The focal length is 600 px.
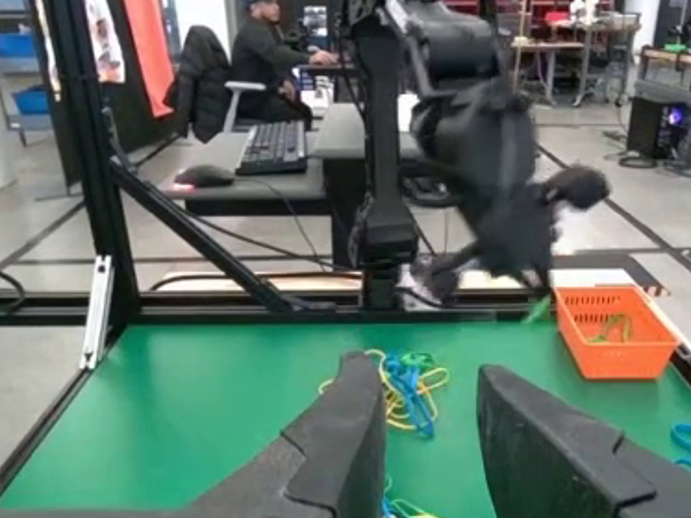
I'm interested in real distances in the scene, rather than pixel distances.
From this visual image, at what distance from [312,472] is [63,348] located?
272.6cm

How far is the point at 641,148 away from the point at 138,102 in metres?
3.72

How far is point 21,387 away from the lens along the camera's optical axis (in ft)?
7.39

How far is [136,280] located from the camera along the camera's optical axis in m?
0.85

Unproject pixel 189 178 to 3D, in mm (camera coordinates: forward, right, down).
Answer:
(1221, -306, -158)

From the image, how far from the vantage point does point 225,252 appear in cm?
82.5

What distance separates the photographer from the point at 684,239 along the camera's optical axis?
3.18 metres

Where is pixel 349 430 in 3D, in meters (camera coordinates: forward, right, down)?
(0.076, 0.001, 0.022)

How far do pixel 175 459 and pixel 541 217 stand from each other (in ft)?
1.36

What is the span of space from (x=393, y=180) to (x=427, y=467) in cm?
35.6

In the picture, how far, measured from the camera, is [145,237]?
2.99m

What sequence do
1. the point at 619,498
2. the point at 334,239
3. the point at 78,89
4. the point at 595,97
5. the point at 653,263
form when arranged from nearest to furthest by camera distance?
the point at 619,498
the point at 78,89
the point at 334,239
the point at 653,263
the point at 595,97

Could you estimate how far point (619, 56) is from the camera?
5124 millimetres

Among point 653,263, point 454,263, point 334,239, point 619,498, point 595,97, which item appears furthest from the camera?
point 595,97

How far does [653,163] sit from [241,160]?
4.14m

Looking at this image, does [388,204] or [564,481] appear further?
[388,204]

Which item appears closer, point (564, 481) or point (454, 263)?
point (564, 481)

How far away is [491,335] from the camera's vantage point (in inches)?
31.11

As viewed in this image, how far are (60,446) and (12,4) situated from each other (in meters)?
4.57

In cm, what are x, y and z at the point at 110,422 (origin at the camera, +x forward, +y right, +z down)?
(65.0, -25.0, 17.6)

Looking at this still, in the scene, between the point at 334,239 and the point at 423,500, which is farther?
the point at 334,239

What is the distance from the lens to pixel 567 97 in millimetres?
5413

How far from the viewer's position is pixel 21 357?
2447mm
